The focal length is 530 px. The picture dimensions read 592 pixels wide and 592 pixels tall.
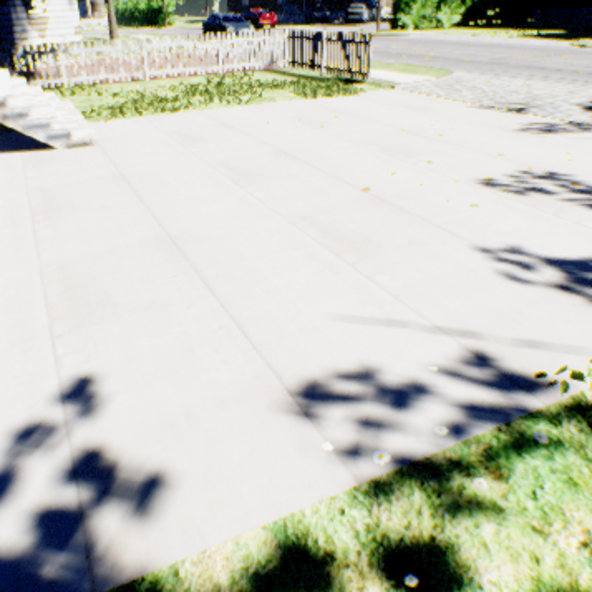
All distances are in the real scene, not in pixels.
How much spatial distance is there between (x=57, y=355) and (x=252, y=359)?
4.38ft

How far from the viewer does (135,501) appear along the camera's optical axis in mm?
2574

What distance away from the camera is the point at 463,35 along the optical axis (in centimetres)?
3039

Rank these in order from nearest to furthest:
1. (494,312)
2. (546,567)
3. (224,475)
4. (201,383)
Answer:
(546,567), (224,475), (201,383), (494,312)

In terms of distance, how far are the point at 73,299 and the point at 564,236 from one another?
453 cm

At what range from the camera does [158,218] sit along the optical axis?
18.8ft

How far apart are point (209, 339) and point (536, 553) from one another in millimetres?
2201

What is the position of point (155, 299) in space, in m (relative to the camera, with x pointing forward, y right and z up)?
(4.20, -1.14, -0.01)

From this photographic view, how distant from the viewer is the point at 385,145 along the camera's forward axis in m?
8.43

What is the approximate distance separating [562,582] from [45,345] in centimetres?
319

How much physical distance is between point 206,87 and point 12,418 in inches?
525

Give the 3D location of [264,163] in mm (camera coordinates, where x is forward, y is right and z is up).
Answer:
(7600, -481, 1966)

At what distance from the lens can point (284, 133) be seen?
30.4 feet

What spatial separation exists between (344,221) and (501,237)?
1524mm

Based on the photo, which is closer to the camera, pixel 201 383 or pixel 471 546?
pixel 471 546

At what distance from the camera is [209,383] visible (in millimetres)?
3322

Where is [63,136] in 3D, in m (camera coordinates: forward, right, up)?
(8.39, -3.92, 2.69)

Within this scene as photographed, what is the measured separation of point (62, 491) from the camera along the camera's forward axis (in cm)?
261

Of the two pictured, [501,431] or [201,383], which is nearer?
[501,431]

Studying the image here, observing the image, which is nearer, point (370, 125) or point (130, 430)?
point (130, 430)

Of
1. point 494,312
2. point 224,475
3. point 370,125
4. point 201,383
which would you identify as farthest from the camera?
point 370,125

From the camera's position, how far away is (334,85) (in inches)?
550

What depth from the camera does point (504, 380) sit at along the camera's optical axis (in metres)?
3.41
